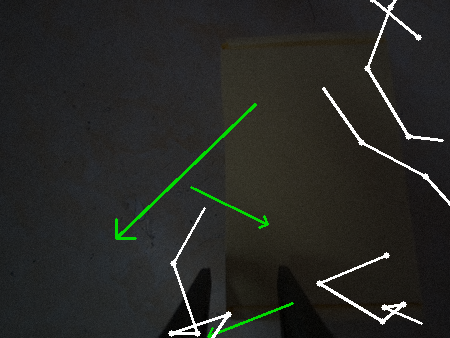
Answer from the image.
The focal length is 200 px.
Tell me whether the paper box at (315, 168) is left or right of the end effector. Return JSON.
{"estimate": "right"}
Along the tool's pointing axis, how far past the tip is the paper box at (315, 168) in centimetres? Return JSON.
{"estimate_cm": 3.7}
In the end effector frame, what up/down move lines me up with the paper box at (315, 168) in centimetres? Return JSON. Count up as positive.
{"up_cm": 3.8}
